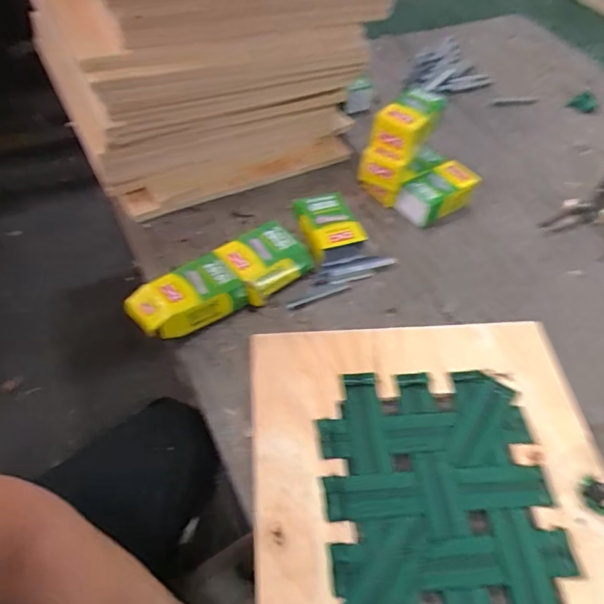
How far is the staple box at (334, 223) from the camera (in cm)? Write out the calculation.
Edge pixels: (296, 200), (324, 260)
True size ~ 10.4 cm
Apparent size = sqrt((324 - 296)**2 + (260 - 200)**2) = 66 px
Focal length ~ 480 px
Depth = focal length * true size / apparent size = 480 * 10.4 / 66 = 75.6 cm
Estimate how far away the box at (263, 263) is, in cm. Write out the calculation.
Edge pixels: (248, 301), (311, 255)
True size ~ 11.3 cm
Apparent size = sqrt((311 - 248)**2 + (301 - 255)**2) = 78 px
Depth = focal length * true size / apparent size = 480 * 11.3 / 78 = 69.5 cm
